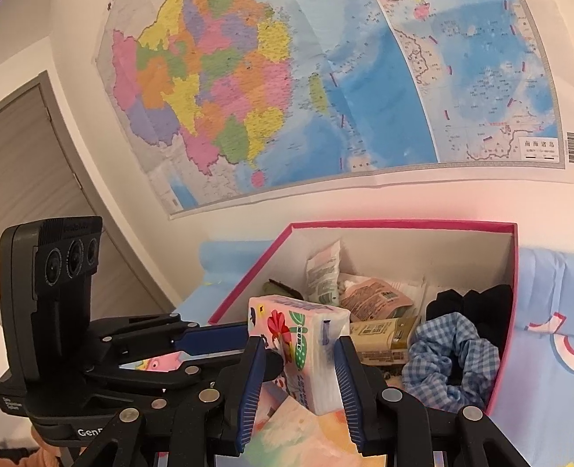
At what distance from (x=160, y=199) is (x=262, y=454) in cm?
77.0

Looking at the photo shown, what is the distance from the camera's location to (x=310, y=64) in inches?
10.04

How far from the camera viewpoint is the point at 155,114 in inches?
20.25

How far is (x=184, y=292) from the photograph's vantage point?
133.2 centimetres

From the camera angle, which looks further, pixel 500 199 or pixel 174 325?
pixel 500 199

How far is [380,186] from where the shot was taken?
297 mm

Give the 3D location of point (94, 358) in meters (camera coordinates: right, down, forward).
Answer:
(-0.110, 0.064, 0.113)

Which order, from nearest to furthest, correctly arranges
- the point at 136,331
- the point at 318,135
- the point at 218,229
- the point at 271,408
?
1. the point at 136,331
2. the point at 271,408
3. the point at 318,135
4. the point at 218,229

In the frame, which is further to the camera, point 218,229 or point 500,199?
point 218,229

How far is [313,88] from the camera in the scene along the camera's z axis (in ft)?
0.89

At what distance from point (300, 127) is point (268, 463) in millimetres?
345

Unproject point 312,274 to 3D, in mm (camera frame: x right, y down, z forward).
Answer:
(34, 54, 352)

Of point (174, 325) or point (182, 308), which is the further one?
point (182, 308)

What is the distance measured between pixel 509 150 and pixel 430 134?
0.256 feet

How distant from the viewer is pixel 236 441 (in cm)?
5.8

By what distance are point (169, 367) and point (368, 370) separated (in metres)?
0.41

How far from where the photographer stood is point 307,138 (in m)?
0.32

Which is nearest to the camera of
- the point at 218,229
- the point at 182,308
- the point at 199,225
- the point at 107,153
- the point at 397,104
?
the point at 397,104

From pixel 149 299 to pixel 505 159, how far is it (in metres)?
1.62

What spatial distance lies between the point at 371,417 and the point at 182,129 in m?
0.54

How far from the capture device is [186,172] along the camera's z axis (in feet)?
1.87

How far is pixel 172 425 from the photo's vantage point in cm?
6.2

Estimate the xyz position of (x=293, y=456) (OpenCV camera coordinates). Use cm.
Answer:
(0.3, 15.6, 14.6)
